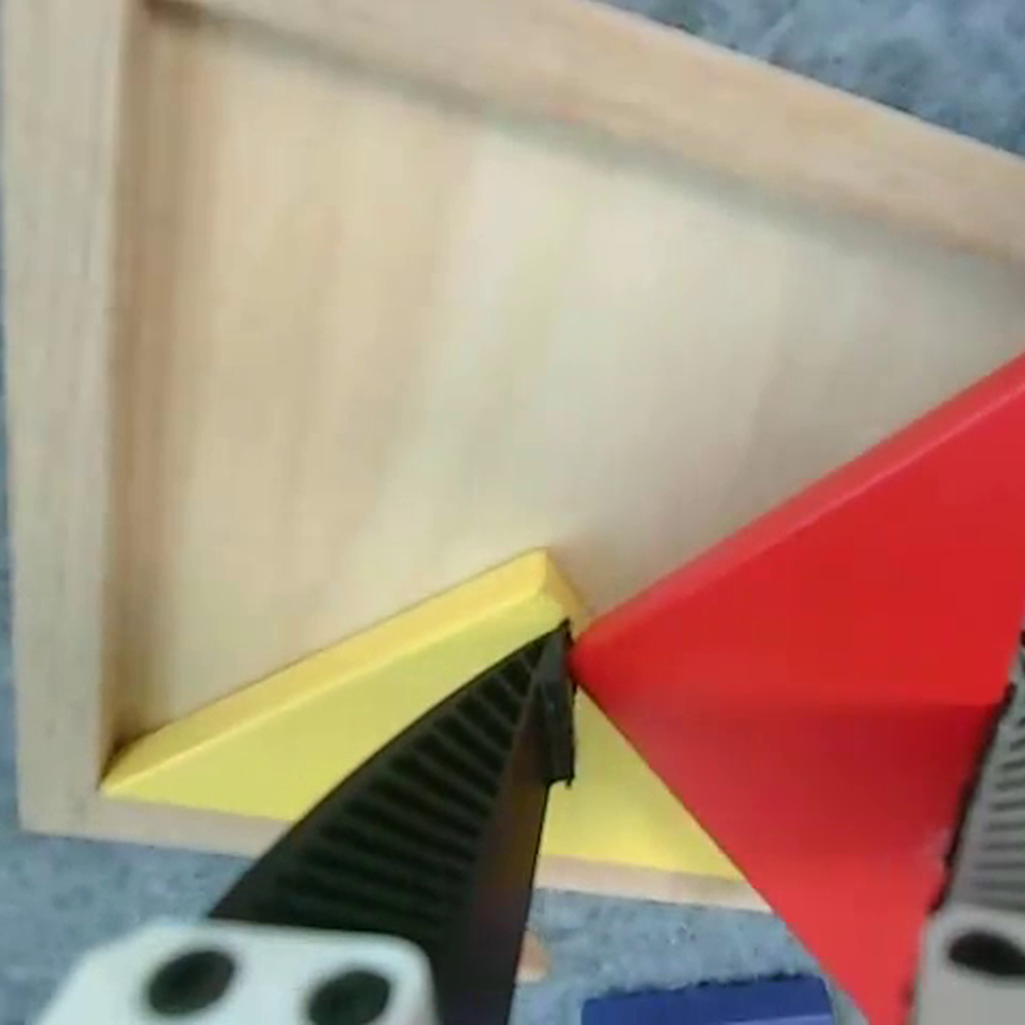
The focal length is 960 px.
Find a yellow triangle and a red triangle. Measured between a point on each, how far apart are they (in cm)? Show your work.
Yellow triangle: pixel (267, 748), depth ≈ 12.7 cm
Red triangle: pixel (808, 682), depth ≈ 10.9 cm
Offset in the image plane ≈ 6.9 cm
Depth offset = 12.7 - 10.9 = 1.8 cm
Total distance = √(offset in the image plane² + depth offset²) = √(6.9² + 1.8²) = 7.1 cm
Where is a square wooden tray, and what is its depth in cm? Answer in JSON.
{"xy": [400, 293], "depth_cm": 10.4}
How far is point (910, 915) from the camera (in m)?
0.13
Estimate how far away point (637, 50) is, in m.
0.09
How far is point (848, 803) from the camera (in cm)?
11.8
